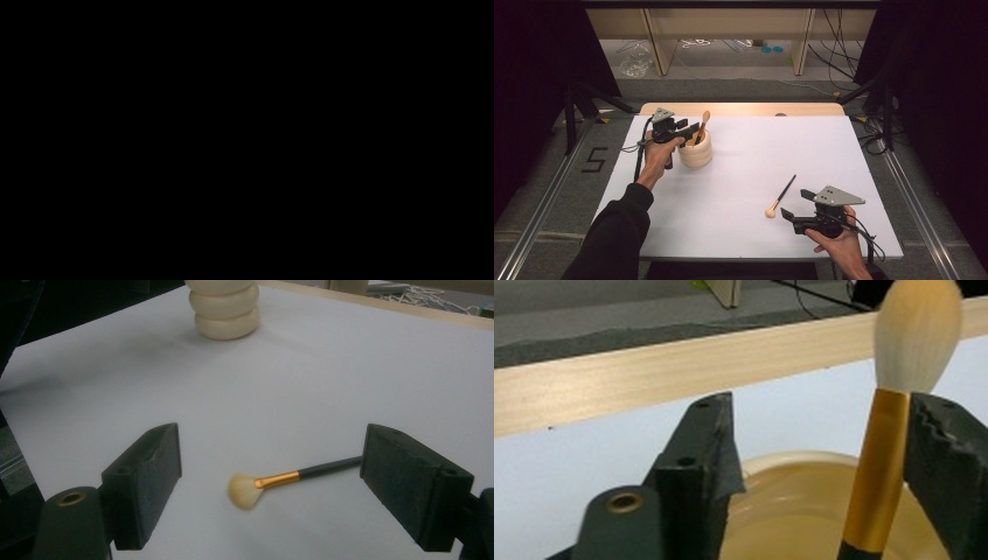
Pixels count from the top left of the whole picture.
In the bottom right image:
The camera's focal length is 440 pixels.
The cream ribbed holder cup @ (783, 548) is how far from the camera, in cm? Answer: It's about 16.4 cm away.
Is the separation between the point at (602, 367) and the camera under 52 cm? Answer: yes
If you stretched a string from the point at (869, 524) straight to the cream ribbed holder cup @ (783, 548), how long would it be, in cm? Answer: Estimated: 7.1 cm.
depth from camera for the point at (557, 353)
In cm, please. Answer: Depth: 144.5 cm.
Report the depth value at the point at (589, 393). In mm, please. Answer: Maybe 332 mm.
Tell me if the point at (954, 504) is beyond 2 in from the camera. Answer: yes
